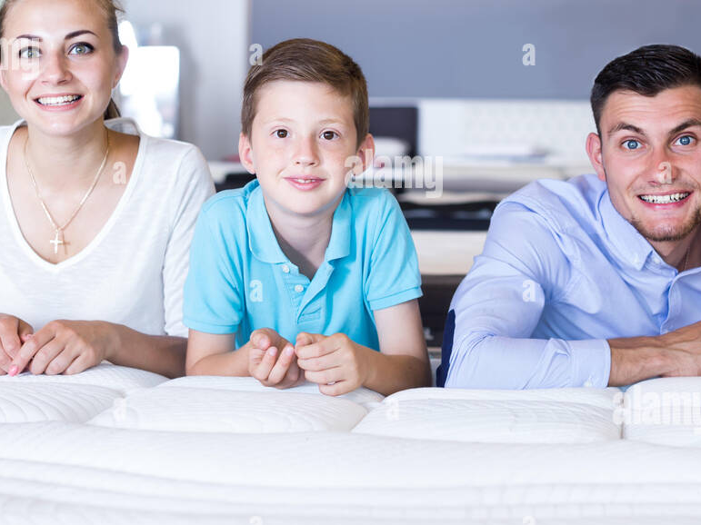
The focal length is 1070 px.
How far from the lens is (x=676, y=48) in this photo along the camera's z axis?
1580 mm

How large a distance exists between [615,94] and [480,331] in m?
0.42

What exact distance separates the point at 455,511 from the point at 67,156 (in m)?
1.04

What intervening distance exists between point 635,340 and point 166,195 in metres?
0.74

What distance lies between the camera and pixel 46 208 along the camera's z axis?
1693 mm

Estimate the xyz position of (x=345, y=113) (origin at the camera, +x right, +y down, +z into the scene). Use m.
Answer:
(-0.01, -0.20, 1.45)

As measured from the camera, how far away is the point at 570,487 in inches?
34.7

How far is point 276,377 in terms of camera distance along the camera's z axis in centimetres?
126

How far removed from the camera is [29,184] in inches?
66.8

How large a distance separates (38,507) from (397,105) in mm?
7275

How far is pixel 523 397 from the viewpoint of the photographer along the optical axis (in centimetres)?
117

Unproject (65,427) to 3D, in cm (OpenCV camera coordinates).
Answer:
(-27, 15, 103)

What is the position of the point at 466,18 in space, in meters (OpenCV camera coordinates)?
(0.86, -1.80, 7.83)

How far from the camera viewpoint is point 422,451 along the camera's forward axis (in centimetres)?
94

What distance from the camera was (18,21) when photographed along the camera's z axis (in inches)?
63.3

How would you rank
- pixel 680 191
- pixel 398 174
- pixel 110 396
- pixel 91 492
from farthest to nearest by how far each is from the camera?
pixel 398 174
pixel 680 191
pixel 110 396
pixel 91 492

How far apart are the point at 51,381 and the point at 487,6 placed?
698 cm

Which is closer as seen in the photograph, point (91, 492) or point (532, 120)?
point (91, 492)

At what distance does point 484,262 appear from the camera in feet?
5.20

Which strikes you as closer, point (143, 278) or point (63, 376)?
point (63, 376)

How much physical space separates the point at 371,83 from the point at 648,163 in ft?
21.5

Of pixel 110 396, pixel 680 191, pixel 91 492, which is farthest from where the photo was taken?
pixel 680 191
